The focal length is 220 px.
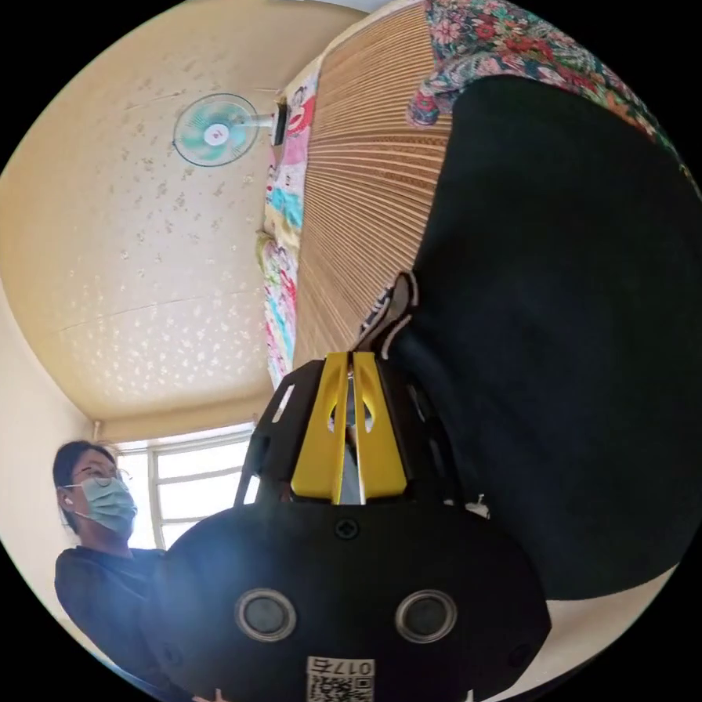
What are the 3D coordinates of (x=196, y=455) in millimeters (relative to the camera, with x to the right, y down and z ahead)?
(-1609, 1075, 1779)

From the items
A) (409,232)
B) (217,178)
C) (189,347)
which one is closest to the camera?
(409,232)

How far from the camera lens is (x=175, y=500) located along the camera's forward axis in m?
1.420

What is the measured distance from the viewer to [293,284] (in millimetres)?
729

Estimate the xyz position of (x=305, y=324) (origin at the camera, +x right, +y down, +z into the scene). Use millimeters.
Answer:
(-139, -81, 662)

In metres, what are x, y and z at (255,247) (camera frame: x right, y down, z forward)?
(-0.561, -0.613, 1.137)

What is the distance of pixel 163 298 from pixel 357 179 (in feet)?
4.743

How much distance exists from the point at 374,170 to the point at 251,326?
156.0cm

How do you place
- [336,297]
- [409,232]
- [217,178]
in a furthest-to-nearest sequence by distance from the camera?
[217,178]
[336,297]
[409,232]

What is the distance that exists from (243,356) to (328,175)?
170.7cm

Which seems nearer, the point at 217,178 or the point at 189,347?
the point at 217,178

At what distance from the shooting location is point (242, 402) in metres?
2.085

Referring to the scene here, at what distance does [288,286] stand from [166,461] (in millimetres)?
2349

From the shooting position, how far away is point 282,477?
0.192ft

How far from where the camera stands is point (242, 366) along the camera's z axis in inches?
72.31

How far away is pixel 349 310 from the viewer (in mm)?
380

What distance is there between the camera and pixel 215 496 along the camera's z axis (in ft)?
5.216

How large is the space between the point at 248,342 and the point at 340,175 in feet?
5.296

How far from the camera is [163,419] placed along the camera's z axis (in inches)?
66.70

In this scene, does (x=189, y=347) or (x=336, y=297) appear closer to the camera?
(x=336, y=297)

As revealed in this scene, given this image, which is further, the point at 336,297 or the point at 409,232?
the point at 336,297

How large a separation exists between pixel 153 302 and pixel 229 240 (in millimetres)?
669

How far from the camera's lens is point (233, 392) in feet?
6.685
